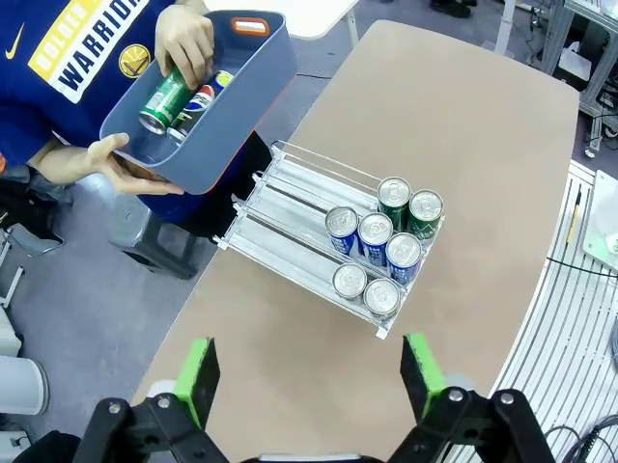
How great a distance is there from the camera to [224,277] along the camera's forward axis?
683mm

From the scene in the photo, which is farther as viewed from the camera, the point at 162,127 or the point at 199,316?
the point at 199,316

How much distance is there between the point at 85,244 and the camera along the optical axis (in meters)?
1.939

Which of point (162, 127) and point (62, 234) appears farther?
point (62, 234)

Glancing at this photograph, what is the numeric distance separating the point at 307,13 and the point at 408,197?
76.6 cm

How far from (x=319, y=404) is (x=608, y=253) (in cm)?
75.9

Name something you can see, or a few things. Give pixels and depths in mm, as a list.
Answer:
- black Pepsi can (199,99): 464 mm
- green can (162,103): 446 mm
- dispenser lanes (291,222): 685 mm

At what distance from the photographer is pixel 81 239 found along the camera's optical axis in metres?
1.961

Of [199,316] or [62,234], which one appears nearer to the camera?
[199,316]

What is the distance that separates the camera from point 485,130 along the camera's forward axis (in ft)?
2.182

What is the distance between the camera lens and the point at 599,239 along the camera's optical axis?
63.8 centimetres

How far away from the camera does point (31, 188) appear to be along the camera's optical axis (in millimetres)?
1715

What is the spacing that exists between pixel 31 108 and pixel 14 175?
169.2 centimetres

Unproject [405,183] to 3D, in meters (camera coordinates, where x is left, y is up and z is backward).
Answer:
(-0.144, 0.077, -0.515)

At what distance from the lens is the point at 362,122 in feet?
2.404

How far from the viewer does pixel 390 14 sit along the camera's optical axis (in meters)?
2.083

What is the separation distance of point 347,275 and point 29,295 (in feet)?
8.486

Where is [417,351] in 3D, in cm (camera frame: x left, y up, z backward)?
(-4.1, -4.6, -12.5)
